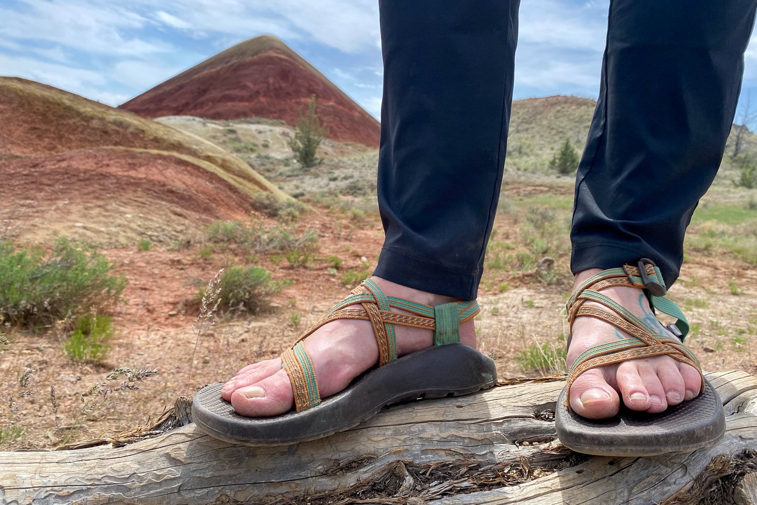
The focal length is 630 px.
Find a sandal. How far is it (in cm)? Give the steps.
Location: (371, 384)
Endpoints: (203, 429), (478, 311)
Apparent size = sqrt((478 - 203)**2 + (429 - 311)**2) = 299 px
Physical size ~ 25.0 cm
Distance = focal length * physical size / apparent size = 630 * 25.0 / 299 = 52.7 cm
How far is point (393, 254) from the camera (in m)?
0.531
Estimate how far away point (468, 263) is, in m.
0.538
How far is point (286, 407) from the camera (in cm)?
48.3
